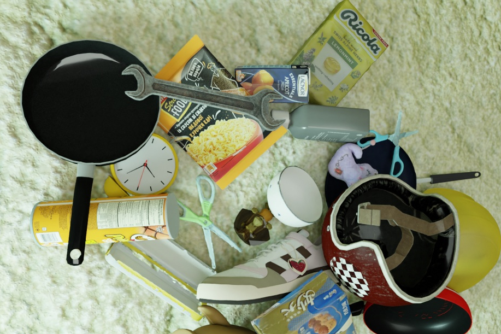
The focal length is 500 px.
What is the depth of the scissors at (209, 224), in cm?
90.8
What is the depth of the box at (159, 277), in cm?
87.9
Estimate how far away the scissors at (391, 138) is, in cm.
98.7
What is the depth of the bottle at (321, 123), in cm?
91.4
